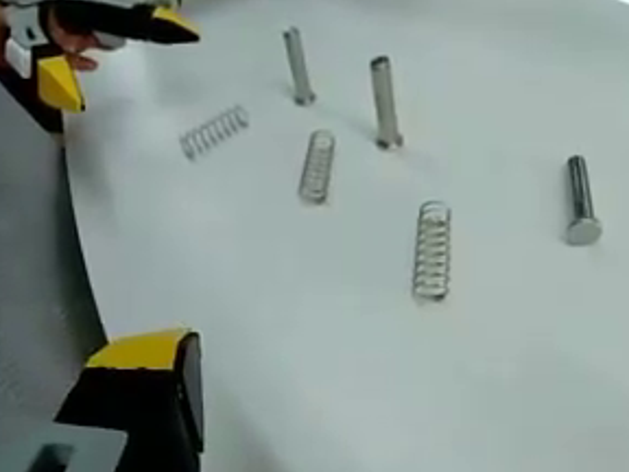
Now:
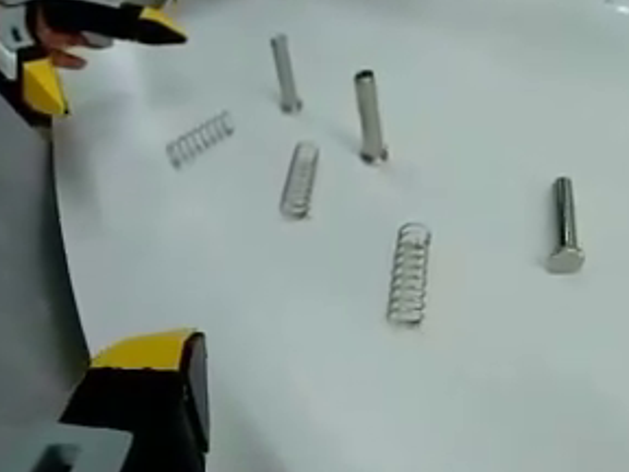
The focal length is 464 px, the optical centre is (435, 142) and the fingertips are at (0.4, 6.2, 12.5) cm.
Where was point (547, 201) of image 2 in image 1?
[562, 178]
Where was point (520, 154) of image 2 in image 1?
[528, 138]
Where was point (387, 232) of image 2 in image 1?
[409, 210]
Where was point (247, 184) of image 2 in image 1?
[262, 174]
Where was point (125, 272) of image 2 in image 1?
[141, 263]
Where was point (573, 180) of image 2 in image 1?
[586, 158]
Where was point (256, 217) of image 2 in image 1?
[273, 204]
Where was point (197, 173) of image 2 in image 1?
[211, 166]
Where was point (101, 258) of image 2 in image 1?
[117, 252]
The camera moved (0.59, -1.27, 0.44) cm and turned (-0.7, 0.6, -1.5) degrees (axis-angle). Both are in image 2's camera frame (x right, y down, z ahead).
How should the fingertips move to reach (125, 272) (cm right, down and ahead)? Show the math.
In image 1: (141, 263)
Lens distortion: too large to triangulate
Estimated depth ≈ 21.0 cm
Right of the camera ≈ -17.3 cm
Down from the camera ≈ 7.3 cm
Offset = (right, down, depth) − fingertips = (-17.3, 7.3, 21.0) − (0.4, 6.2, 12.5) = (-17.7, 1.1, 8.5) cm
Would closing now pinch that exact spot? no
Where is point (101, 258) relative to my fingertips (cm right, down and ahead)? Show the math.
In image 1: (117, 252)
Lens distortion: too large to triangulate
Estimated depth ≈ 21.6 cm
Right of the camera ≈ -19.7 cm
Down from the camera ≈ 6.9 cm
Offset = (right, down, depth) − fingertips = (-19.7, 6.9, 21.6) − (0.4, 6.2, 12.5) = (-20.1, 0.7, 9.1) cm
Would closing now pinch that exact spot? no
